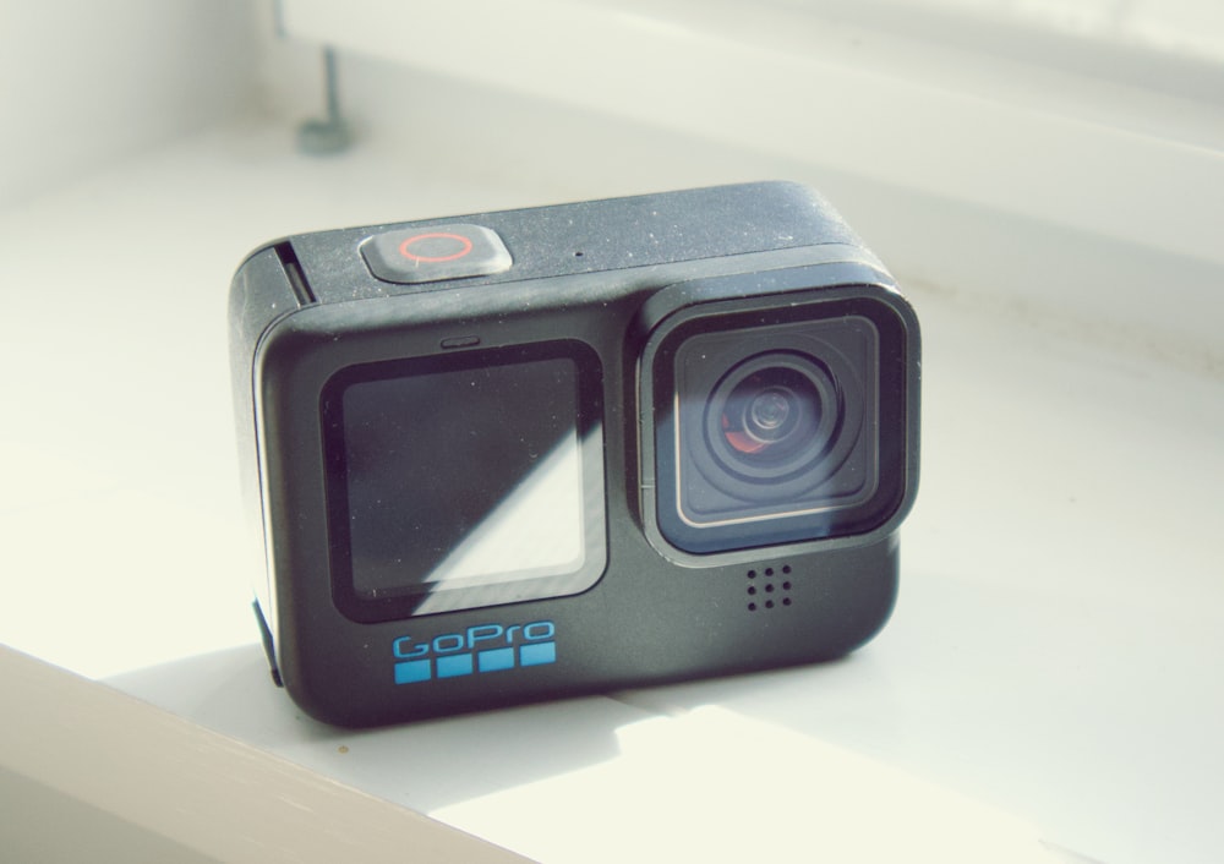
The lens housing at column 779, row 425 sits 28.0 centimeters from the camera.
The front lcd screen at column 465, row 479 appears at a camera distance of 27.4 centimeters.
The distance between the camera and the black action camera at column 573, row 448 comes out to 27.5 centimeters.
